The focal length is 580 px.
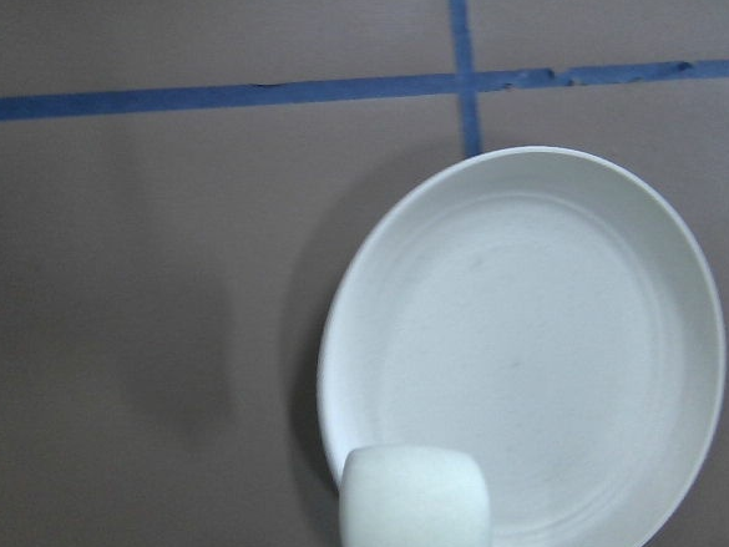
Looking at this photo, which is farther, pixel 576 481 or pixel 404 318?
pixel 576 481

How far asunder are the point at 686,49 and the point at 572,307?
0.530 ft

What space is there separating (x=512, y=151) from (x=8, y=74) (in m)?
0.219

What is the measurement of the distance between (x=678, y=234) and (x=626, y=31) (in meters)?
0.115

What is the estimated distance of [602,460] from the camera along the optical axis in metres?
0.299

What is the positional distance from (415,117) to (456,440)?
15.8 cm

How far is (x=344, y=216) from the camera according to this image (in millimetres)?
274

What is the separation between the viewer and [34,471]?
0.790 ft

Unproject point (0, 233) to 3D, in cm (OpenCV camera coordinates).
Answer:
(-15.1, -1.7, 24.0)

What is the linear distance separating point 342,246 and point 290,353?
0.181 ft

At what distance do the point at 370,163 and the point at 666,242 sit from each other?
15.5cm

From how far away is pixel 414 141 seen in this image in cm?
28.3

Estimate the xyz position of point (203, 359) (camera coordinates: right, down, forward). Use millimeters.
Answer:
(-71, 38, 257)

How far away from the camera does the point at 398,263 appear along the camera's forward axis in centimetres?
26.6

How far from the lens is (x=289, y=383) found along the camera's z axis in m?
0.266

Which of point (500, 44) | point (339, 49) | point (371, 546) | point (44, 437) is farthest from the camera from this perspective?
point (500, 44)

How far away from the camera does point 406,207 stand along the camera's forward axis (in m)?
0.255

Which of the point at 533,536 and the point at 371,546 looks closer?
the point at 371,546

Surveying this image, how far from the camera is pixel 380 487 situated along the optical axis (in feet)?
0.471

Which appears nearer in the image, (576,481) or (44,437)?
(44,437)

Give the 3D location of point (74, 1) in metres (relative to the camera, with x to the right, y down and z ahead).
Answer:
(-0.125, -0.117, 0.249)

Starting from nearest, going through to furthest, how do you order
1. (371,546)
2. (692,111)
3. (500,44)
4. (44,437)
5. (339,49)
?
1. (371,546)
2. (44,437)
3. (339,49)
4. (500,44)
5. (692,111)

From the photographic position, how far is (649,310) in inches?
12.00
